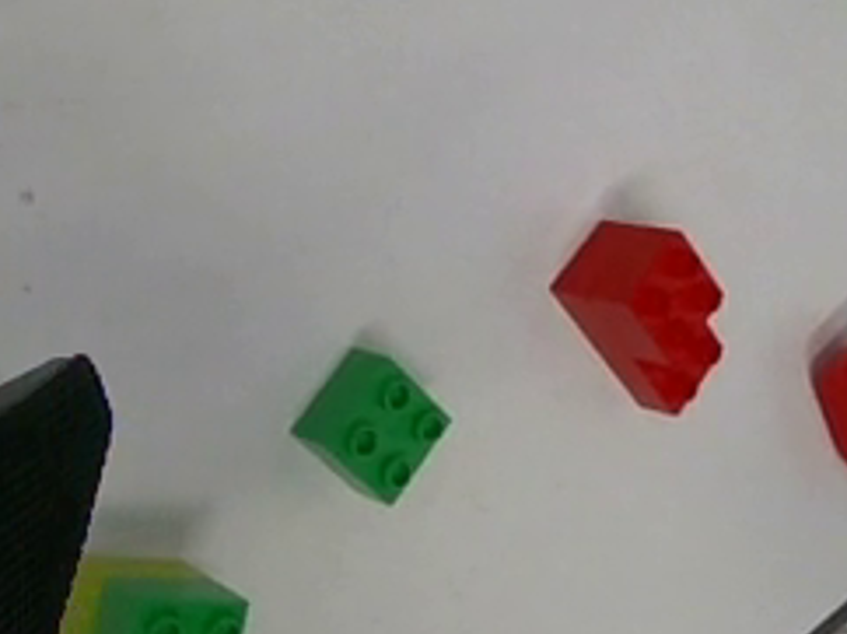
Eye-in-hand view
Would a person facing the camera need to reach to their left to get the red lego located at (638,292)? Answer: yes
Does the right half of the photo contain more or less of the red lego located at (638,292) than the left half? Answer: more
